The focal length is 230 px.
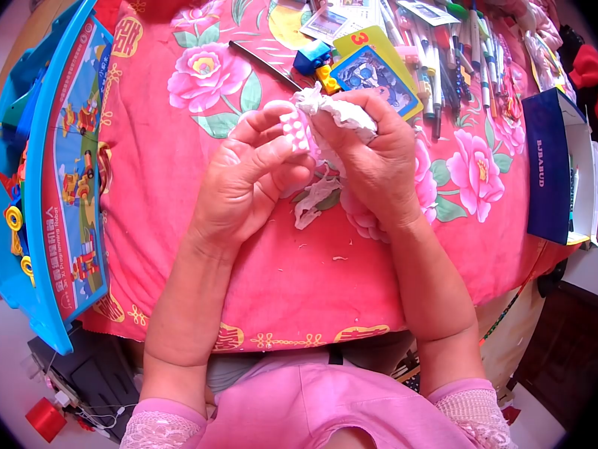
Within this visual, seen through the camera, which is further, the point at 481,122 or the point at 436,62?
the point at 481,122

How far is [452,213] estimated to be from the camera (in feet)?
0.752

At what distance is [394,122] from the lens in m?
0.142

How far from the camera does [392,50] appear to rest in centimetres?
18.2

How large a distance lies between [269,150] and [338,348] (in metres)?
0.395

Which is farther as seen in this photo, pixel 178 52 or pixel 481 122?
pixel 481 122

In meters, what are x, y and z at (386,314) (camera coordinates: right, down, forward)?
(0.107, 0.111, 0.252)

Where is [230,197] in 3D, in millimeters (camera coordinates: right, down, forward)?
(-49, -19, 156)

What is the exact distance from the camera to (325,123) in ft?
0.503

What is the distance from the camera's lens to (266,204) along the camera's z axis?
19.7cm

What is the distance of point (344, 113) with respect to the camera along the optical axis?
0.446ft

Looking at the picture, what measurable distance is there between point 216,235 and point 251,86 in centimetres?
16.0

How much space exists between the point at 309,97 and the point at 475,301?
1.181ft

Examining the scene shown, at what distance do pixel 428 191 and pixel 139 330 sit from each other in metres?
0.423

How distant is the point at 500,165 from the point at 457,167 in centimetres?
10.0

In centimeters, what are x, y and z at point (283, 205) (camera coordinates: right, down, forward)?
(-1.4, -1.8, 21.5)

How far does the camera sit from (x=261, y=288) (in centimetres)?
23.2

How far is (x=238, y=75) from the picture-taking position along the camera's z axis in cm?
20.4

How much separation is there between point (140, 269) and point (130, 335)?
0.435 ft

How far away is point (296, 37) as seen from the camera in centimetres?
20.8
